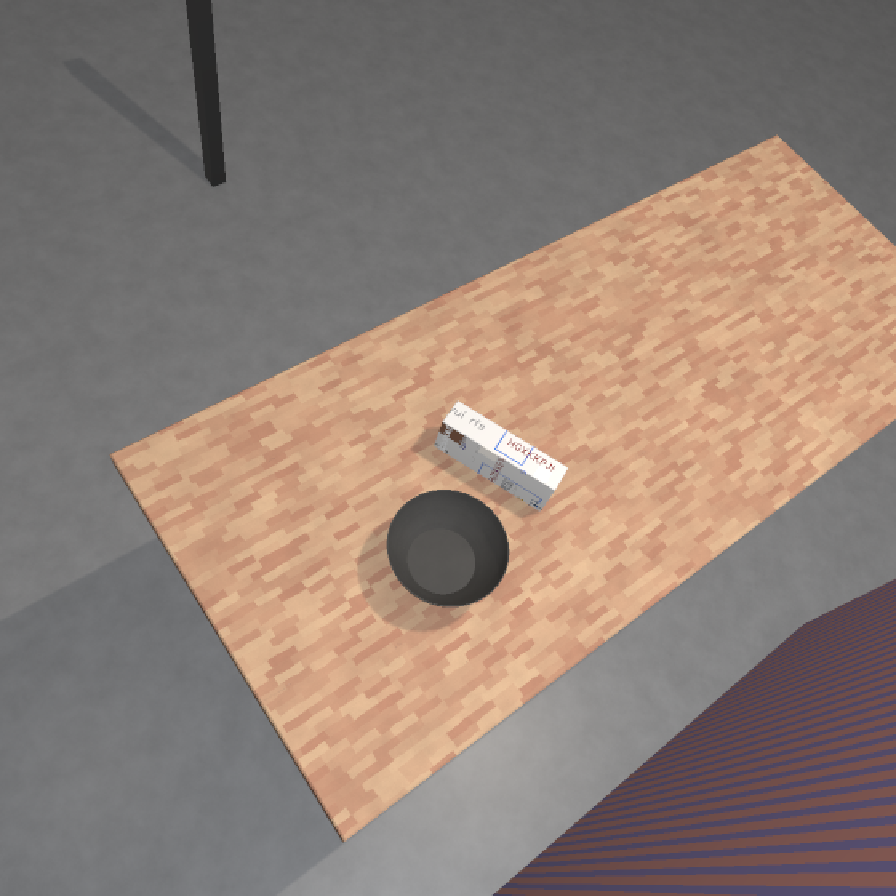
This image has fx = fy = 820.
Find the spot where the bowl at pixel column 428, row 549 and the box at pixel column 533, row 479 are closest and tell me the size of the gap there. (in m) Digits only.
0.059
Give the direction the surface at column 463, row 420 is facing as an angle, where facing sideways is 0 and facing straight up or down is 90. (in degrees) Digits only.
90
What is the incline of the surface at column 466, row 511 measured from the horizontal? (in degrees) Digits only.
60
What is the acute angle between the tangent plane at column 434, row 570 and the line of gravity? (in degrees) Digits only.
90
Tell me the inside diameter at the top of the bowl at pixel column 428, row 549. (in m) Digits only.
0.139
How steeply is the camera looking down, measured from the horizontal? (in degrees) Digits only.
61
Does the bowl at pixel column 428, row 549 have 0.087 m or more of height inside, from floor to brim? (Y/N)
N
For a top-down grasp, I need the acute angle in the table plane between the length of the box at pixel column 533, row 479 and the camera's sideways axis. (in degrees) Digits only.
31
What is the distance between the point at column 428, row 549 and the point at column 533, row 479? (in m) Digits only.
0.151
